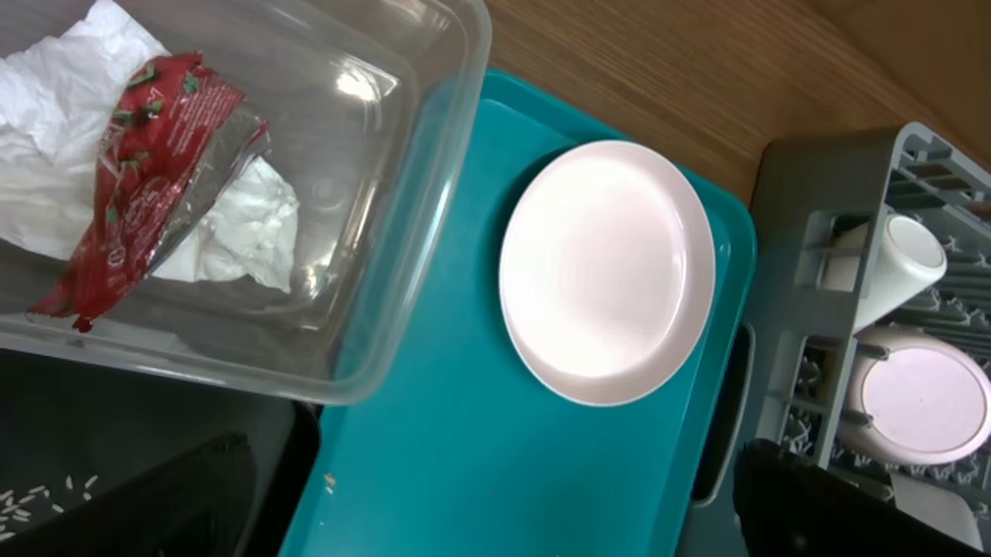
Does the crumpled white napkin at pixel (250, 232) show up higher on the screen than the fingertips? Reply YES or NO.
YES
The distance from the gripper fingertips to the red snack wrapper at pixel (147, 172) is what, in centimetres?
About 19.2 centimetres
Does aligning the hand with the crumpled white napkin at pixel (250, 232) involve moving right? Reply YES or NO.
NO
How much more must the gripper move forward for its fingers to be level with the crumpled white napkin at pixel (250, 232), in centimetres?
About 16.2 centimetres
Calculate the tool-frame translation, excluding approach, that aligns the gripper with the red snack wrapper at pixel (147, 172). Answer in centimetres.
14.1 centimetres left, 2.3 centimetres up
